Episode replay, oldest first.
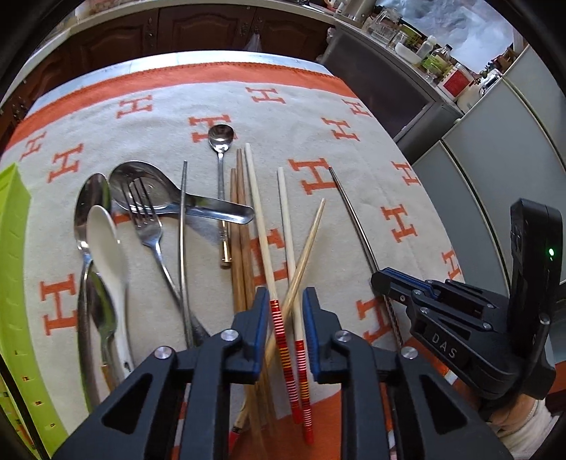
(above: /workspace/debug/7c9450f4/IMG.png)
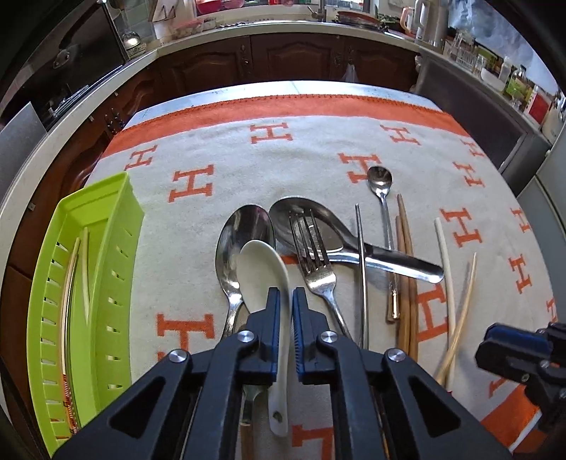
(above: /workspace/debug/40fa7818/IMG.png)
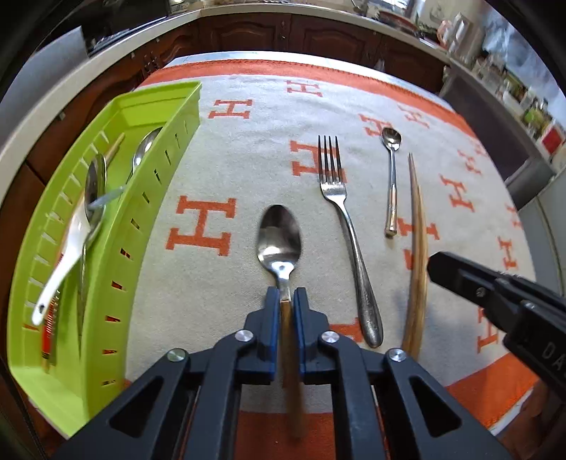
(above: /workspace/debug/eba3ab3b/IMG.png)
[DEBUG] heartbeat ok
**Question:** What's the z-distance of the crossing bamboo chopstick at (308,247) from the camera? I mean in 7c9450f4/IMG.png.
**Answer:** 0.174 m.

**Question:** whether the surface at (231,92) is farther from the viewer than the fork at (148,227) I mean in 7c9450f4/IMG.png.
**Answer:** Yes.

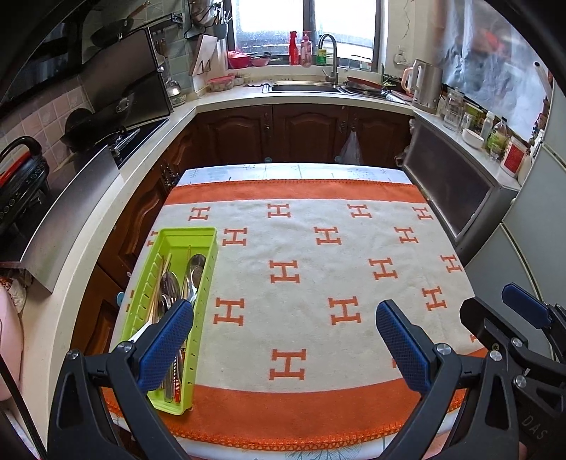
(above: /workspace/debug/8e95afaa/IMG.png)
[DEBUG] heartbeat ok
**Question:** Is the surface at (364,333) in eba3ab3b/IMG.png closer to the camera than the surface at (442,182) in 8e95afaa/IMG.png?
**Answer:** Yes.

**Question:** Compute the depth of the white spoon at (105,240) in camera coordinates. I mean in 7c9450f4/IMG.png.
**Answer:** 0.122 m.

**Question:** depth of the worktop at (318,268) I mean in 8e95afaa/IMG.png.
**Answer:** 0.359 m.

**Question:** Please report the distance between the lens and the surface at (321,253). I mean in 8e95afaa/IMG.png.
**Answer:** 0.379 m.

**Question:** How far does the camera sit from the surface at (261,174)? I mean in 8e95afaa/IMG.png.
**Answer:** 0.550 m.

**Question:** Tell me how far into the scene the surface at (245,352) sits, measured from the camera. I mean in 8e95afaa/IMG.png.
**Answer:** 0.271 m.

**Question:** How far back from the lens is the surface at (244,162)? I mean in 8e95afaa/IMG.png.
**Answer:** 1.057 m.

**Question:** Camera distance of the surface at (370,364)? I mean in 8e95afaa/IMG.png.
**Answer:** 0.250 m.

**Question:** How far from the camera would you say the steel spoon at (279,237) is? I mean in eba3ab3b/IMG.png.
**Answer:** 0.141 m.

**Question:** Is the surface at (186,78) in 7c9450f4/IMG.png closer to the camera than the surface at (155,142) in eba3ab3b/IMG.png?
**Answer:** No.

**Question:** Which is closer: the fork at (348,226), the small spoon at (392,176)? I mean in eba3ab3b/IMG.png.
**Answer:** The fork.

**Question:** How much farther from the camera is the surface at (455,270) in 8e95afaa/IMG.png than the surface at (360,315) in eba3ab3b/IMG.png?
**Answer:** 0.212 m.

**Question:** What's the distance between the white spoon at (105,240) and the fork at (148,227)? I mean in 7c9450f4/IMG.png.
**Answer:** 0.037 m.

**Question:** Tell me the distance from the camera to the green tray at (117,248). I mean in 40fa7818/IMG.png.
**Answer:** 0.130 m.

